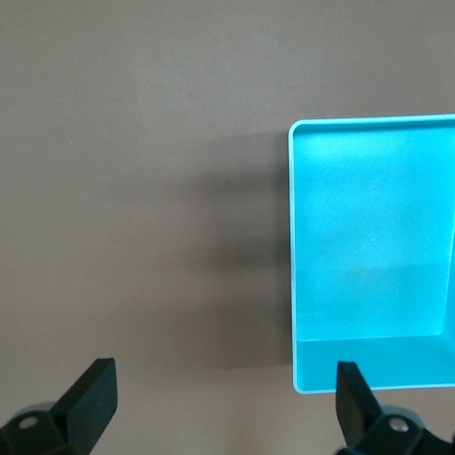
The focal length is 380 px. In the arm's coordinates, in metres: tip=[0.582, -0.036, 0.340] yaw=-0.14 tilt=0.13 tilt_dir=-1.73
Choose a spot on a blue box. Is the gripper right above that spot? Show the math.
Blue box: pixel (404, 201)
Going straight down, the gripper lands at: (244, 215)
Error right in the picture ≈ 0.210 m
Error up in the picture ≈ 0.017 m
Picture right, in the arm's axes = (cos(yaw), sin(yaw)) = (cos(-0.14), sin(-0.14)) = (0.990, -0.140)
Picture up, in the arm's axes = (-sin(yaw), cos(yaw)) = (0.140, 0.990)
Move = error right × picture right + error up × picture up = 0.210 × (0.990, -0.140) + 0.017 × (0.140, 0.990) = (0.210, -0.013) m
Goal = tip + move = (0.582, -0.036) + (0.210, -0.013) = (0.792, -0.049) m
Length of the move = √(0.210² + (-0.013)²) = 0.210 m
Lined up (within 0.02 m)? 0.210 ≥ 0.02, so no
